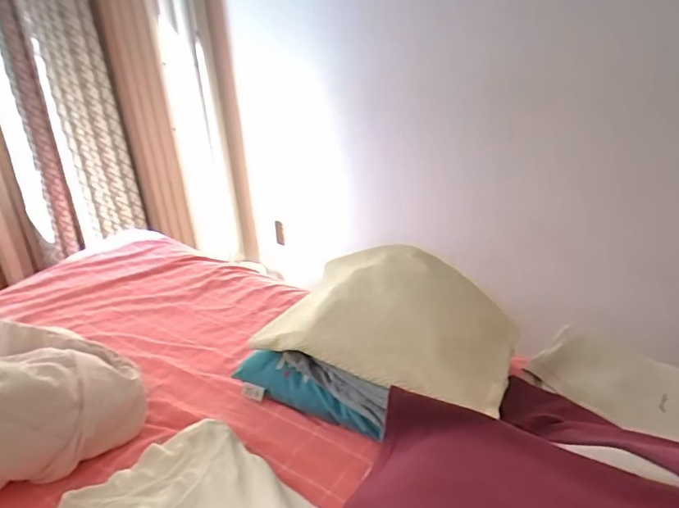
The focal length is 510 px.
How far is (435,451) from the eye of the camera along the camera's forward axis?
58.4cm

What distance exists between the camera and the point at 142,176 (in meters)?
2.46

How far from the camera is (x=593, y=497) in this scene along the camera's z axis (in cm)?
50.8

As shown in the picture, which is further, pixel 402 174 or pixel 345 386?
pixel 402 174

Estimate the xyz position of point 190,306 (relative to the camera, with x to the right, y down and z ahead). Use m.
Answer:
(-0.362, 0.127, 1.229)

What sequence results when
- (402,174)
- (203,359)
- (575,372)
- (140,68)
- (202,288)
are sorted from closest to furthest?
(575,372), (203,359), (402,174), (202,288), (140,68)

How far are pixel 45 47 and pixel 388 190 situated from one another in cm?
149.5

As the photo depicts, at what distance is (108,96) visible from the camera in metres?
2.22

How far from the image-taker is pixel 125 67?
2.11 meters

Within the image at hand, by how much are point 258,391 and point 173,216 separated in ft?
5.87

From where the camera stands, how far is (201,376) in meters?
0.95

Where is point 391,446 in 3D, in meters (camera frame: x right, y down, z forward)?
(0.063, 0.234, 0.612)

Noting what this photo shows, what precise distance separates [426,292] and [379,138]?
392mm

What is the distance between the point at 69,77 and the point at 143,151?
0.44 m

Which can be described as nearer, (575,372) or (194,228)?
(575,372)

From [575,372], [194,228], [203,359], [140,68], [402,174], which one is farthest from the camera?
[194,228]

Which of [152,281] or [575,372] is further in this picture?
[152,281]

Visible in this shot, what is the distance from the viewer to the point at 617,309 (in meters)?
1.19

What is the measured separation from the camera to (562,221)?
4.673ft

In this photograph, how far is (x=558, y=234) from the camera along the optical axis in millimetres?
1443

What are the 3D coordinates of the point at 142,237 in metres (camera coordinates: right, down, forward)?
(-0.666, -0.057, 1.706)

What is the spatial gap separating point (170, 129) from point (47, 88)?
468 millimetres

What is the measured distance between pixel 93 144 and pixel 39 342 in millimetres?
1447
